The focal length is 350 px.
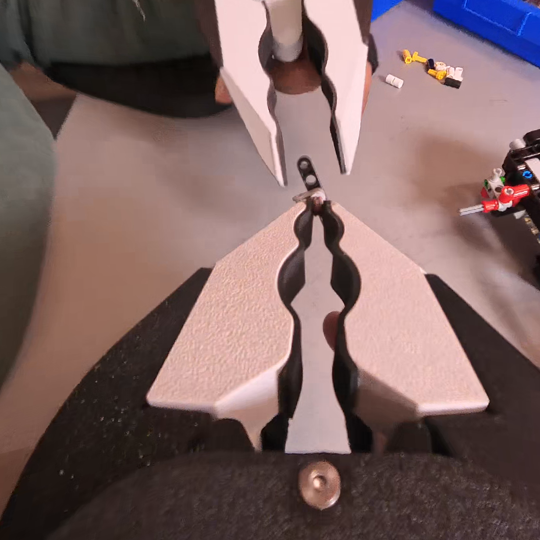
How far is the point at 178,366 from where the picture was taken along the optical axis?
76mm

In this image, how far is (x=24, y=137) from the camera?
0.858 feet

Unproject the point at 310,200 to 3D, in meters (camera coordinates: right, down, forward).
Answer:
(0.017, -0.028, 0.132)

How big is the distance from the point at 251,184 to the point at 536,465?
24.2 centimetres

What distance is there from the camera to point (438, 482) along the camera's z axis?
0.163ft

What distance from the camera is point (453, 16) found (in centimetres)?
37.3

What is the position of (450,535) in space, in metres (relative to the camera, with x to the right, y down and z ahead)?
(0.023, 0.033, 0.045)

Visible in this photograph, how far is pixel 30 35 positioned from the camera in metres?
0.318

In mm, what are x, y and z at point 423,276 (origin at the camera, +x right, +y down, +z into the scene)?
(41, 1, 89)

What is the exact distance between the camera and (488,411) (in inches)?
2.38

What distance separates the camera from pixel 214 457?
0.057m

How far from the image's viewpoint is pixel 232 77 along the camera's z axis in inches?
6.68

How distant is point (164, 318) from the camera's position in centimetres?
8.7
